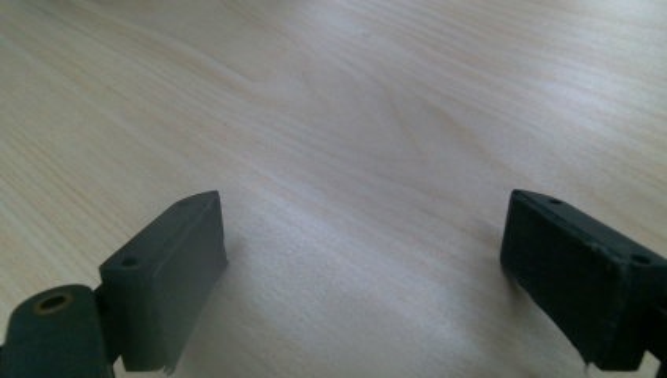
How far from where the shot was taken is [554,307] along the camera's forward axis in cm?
7.1

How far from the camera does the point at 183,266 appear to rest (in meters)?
0.066

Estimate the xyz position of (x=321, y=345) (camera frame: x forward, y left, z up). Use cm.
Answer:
(9.0, 0.3, -4.2)

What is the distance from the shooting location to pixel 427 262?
10.1 centimetres

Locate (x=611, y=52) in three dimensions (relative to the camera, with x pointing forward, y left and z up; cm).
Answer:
(14.2, -11.6, 5.7)

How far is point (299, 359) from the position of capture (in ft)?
0.291

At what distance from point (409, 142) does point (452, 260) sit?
4.3 cm

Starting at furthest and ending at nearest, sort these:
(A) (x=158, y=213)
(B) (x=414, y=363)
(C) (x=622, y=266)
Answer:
(A) (x=158, y=213) > (B) (x=414, y=363) > (C) (x=622, y=266)

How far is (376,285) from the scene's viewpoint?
9.8 cm

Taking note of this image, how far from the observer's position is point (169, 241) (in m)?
0.064

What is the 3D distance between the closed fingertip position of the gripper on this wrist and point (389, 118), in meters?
0.037

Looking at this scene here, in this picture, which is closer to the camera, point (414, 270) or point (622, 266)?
point (622, 266)

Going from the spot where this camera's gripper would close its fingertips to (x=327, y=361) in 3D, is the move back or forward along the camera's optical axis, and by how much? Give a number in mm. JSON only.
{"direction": "back", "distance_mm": 24}

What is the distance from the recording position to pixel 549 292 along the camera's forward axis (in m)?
0.072

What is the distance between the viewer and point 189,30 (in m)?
0.150

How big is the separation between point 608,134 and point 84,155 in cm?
18.7

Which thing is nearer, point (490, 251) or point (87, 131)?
point (490, 251)

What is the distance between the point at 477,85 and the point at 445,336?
0.309ft

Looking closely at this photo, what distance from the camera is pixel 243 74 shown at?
13.7cm

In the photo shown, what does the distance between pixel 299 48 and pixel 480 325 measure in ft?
0.401

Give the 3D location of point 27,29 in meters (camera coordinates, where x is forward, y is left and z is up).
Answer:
(0.151, 0.136, 0.071)

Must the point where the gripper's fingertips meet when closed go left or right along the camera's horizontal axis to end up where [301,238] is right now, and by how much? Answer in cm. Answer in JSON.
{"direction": "left", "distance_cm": 1.8}

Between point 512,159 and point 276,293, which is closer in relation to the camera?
point 276,293

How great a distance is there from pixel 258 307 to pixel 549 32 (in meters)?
0.163

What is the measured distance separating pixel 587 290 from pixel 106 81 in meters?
0.168

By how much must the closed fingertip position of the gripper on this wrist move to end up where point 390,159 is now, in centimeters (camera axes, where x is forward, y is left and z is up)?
(0.5, -1.1, 1.6)

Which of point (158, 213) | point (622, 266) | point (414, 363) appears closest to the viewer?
point (622, 266)
